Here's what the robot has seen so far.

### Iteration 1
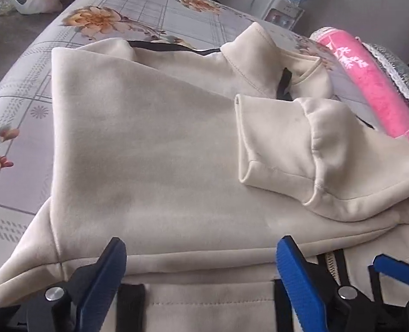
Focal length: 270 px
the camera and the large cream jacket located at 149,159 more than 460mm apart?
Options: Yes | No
No

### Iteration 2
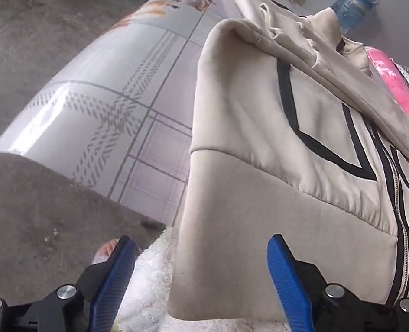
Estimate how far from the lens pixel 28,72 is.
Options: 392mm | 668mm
668mm
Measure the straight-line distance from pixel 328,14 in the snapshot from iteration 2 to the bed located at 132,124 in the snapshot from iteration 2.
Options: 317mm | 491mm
491mm
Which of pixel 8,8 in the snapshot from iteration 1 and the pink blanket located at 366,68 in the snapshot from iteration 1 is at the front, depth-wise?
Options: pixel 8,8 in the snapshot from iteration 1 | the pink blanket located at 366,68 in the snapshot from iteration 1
the pink blanket located at 366,68 in the snapshot from iteration 1
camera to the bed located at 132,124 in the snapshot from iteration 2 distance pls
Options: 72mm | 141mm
141mm
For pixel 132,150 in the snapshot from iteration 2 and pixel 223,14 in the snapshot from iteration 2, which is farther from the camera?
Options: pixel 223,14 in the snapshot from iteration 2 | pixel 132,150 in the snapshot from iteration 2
pixel 223,14 in the snapshot from iteration 2
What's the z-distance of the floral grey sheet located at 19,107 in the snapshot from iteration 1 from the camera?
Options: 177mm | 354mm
177mm
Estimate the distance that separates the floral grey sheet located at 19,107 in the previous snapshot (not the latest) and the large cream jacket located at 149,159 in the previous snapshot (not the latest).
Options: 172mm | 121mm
121mm
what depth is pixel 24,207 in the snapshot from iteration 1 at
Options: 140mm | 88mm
140mm
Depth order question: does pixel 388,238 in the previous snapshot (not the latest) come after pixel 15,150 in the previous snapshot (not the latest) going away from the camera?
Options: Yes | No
Yes
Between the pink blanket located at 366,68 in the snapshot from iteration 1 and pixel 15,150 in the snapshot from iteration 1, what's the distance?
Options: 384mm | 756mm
756mm
